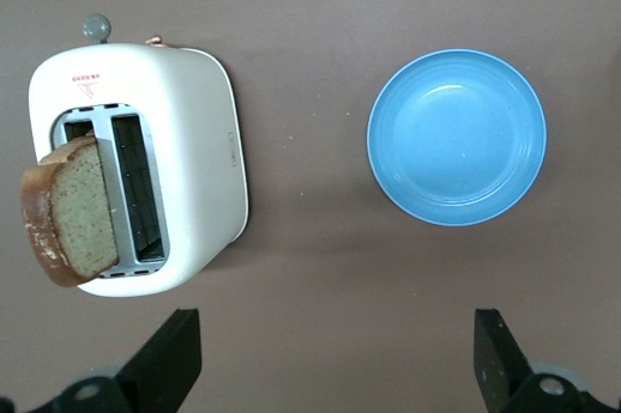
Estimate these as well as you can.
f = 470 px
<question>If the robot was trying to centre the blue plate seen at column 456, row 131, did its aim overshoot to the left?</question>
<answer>yes</answer>
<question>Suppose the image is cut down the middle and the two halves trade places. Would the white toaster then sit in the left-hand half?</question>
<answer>no</answer>
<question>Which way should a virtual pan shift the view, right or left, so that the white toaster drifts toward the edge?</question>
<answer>right</answer>
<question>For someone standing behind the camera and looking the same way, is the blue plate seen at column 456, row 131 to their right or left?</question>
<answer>right</answer>
